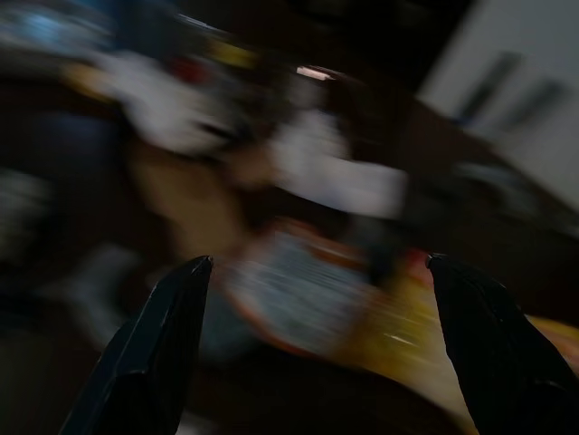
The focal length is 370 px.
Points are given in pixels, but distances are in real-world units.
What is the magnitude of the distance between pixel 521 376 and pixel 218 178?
208 mm

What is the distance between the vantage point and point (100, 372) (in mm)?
66

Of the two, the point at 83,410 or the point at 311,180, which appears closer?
the point at 83,410

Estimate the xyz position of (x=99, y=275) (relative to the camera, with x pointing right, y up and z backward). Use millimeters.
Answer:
(-92, -31, -177)

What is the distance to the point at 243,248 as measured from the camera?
20.6 cm

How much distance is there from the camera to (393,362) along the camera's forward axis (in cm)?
17.2

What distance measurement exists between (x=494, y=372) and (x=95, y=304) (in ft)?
0.534

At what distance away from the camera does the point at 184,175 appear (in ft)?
0.783

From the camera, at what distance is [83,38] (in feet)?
0.951

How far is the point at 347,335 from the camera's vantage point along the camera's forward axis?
17.2 cm

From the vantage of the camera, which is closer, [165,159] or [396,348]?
[396,348]

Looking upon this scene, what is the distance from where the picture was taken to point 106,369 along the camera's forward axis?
0.216ft

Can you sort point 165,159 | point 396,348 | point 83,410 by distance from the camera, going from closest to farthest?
point 83,410
point 396,348
point 165,159

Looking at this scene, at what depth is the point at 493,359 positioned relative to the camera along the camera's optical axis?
0.245ft

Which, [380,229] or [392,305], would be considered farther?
[380,229]

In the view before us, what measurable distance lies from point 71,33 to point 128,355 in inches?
12.27

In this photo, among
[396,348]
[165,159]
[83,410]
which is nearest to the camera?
[83,410]

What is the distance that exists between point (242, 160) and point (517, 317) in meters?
0.212

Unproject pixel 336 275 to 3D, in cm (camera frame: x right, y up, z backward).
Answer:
(2.5, -3.2, -18.6)

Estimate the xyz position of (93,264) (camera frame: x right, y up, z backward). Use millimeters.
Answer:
(-97, -25, -181)

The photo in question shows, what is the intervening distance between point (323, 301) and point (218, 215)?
88mm

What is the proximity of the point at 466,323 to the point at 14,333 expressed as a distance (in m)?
0.173

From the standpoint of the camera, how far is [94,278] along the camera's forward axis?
17.6 centimetres
